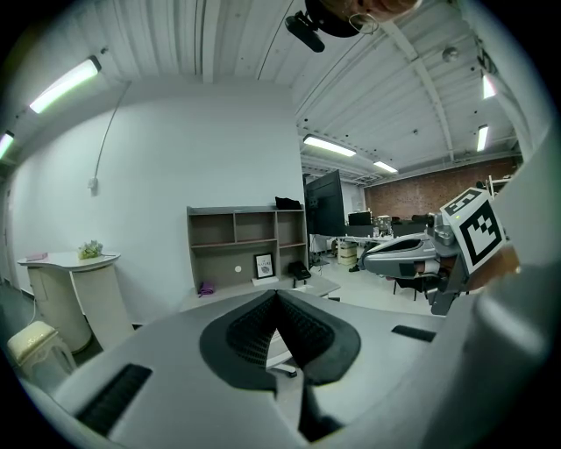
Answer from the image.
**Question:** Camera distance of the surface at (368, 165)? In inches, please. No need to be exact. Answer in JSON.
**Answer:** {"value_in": 146}

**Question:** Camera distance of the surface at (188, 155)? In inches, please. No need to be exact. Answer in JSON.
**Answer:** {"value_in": 34}

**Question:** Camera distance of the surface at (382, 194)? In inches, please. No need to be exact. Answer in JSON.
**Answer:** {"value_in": 179}

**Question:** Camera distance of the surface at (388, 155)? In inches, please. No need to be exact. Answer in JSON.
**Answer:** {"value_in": 118}

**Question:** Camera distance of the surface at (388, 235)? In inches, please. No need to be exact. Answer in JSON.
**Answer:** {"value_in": 86}

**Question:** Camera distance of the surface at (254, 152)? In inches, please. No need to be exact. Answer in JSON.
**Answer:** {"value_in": 42}

